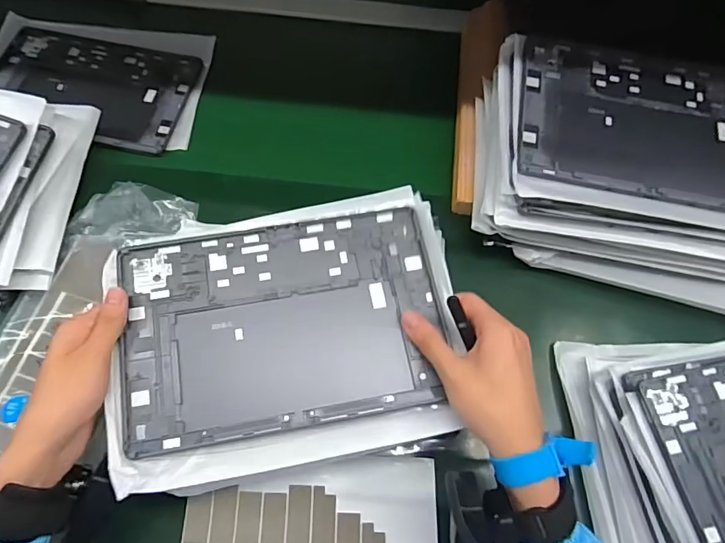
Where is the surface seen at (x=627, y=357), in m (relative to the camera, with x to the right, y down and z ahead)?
(0.258, 0.084, 0.483)

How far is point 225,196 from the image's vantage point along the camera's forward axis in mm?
520

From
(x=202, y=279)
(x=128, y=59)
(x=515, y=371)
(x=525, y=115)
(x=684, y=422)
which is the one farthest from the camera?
(x=128, y=59)

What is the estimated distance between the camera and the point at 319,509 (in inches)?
16.46

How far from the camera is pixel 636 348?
504 millimetres

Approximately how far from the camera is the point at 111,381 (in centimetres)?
34.5

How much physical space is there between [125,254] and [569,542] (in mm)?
393

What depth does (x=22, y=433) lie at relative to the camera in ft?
0.992

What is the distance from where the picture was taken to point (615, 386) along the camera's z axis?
0.450 meters

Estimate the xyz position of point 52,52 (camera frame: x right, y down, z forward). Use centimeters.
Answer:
(-41.4, -29.3, 60.6)

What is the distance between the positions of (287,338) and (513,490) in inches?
7.70

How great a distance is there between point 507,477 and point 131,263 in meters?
0.333

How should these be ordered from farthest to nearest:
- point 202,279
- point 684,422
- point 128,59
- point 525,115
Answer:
1. point 128,59
2. point 525,115
3. point 684,422
4. point 202,279

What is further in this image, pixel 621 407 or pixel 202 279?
pixel 621 407

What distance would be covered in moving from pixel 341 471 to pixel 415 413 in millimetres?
116

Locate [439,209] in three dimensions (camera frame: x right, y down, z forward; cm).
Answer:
(8.8, -7.3, 56.2)

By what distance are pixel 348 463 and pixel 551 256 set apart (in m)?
0.296

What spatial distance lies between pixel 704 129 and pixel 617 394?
284 millimetres

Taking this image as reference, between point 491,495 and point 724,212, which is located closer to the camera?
point 491,495

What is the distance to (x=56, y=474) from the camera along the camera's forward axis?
31.4 centimetres

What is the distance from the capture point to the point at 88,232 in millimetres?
488

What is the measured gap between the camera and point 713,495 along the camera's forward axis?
40.7cm
